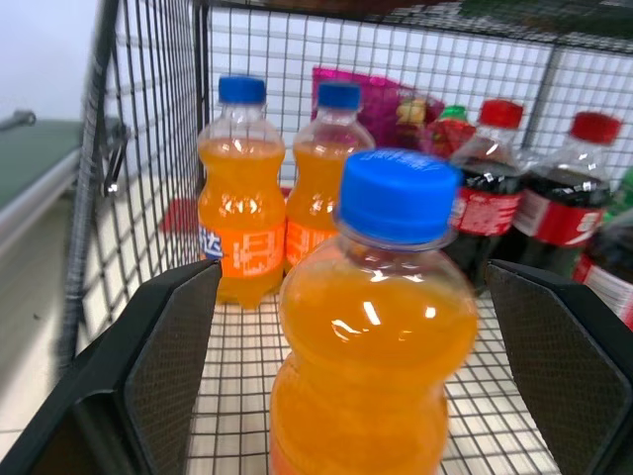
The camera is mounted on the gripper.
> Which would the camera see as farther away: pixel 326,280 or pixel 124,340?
Pixel 326,280
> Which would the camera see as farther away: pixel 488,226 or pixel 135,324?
Pixel 488,226
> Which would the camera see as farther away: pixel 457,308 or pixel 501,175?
Pixel 501,175
